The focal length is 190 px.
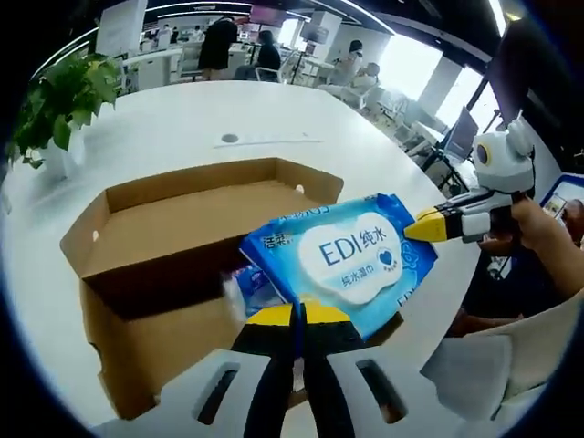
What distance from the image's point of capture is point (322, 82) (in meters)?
3.131

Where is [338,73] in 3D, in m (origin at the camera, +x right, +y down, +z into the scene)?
(0.711, -2.561, 2.677)

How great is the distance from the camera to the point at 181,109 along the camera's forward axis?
450 mm

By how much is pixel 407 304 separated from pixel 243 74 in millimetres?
2907

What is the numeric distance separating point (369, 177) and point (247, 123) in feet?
1.172

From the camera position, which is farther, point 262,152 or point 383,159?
point 383,159

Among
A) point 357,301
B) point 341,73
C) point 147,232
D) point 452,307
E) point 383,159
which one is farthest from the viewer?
point 341,73

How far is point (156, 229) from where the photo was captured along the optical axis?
0.550ft

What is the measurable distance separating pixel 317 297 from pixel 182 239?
12.9 cm

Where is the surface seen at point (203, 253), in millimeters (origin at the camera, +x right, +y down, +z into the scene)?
(-87, 33, 158)

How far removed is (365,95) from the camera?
230.7cm

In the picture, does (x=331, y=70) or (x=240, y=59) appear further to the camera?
(x=331, y=70)

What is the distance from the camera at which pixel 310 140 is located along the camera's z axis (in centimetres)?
49.8

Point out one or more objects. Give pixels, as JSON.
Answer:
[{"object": "brown cardboard shoe box", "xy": [147, 352]}]

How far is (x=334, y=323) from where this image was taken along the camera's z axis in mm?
83

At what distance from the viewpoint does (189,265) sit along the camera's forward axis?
158mm

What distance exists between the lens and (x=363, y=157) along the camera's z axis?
534 millimetres

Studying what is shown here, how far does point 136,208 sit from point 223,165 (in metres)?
0.153
